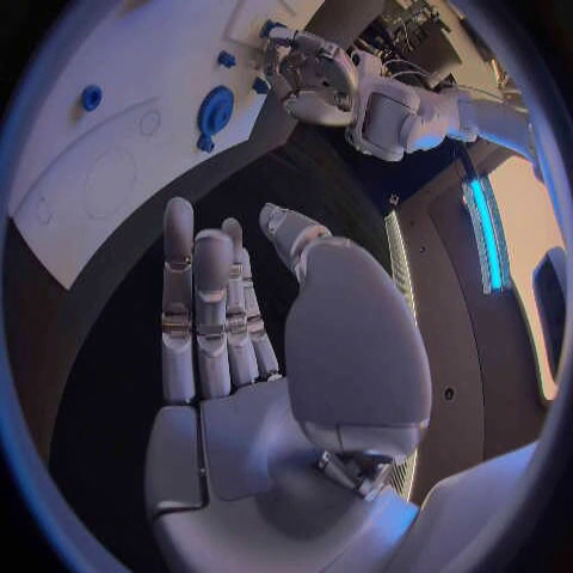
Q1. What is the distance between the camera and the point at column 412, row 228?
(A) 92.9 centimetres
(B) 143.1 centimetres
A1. B

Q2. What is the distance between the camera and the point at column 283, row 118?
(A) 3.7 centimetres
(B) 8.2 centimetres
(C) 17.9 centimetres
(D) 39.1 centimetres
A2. D

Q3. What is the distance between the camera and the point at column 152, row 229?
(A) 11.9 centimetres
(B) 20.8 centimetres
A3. B

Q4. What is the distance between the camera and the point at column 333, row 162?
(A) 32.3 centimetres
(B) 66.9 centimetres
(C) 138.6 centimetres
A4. C

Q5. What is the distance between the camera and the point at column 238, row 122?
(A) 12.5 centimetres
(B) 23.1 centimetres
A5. B

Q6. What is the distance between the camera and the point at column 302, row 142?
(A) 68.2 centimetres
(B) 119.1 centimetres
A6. B

